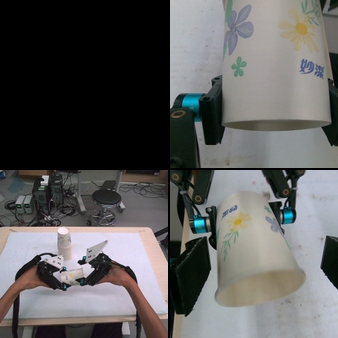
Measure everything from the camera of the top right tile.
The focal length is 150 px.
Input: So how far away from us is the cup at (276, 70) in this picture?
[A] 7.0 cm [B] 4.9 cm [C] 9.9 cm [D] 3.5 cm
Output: [A]
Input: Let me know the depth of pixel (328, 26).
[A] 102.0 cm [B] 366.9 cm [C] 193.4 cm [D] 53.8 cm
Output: [A]
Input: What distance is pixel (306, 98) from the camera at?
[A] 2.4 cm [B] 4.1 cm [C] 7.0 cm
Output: [C]
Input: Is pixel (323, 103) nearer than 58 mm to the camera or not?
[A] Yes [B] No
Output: [B]
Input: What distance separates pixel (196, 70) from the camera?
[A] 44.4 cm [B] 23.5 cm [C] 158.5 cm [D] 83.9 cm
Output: [B]
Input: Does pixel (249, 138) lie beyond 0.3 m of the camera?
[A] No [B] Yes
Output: [A]
